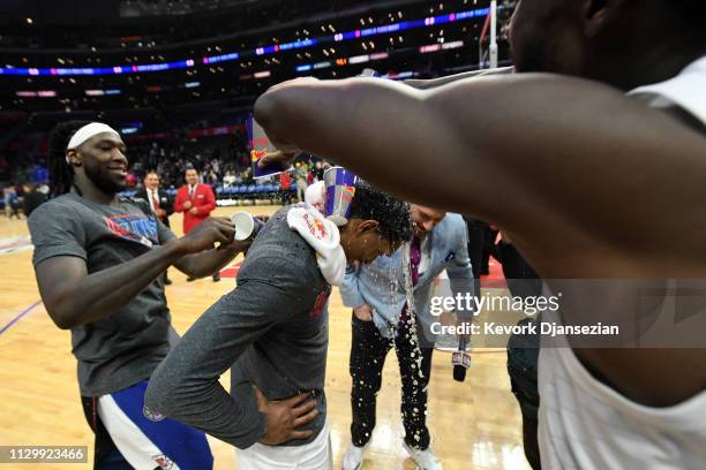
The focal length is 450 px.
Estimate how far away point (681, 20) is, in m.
0.75
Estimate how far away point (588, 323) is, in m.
0.79
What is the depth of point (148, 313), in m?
1.89
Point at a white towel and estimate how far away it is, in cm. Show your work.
Pixel: (320, 241)
Endpoints: (298, 204), (343, 279)
Size in pixels = √((343 - 298)² + (279 - 204)²) = 87 px
True size ≈ 29.0 cm
Distance = focal length × true size / size in pixels = 450 × 29.0 / 87 = 150.0 cm
